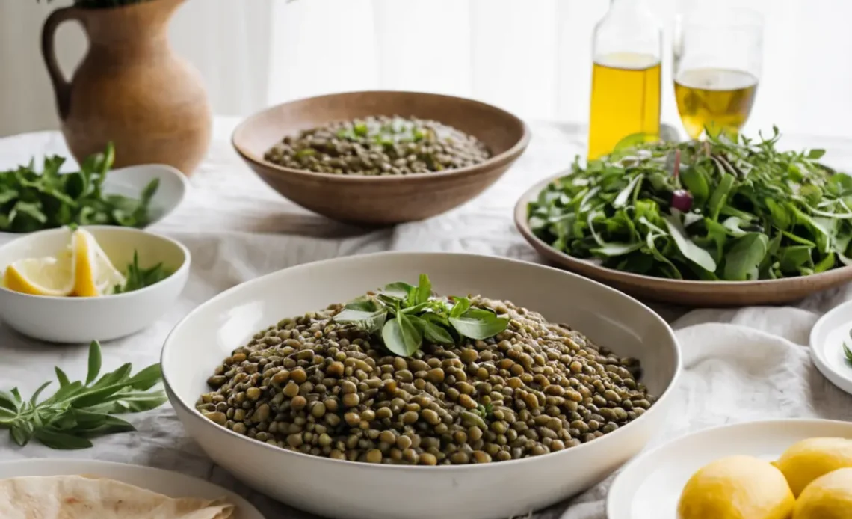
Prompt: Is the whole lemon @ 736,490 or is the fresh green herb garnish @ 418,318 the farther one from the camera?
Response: The fresh green herb garnish.

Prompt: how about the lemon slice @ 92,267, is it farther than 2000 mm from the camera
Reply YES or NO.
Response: NO.

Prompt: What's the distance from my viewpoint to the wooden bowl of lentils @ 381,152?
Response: 1276 mm.

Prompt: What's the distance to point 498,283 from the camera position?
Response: 1112 mm.

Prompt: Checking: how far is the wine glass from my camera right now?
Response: 1294 mm.

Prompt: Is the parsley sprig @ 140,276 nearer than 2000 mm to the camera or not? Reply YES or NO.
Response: YES.

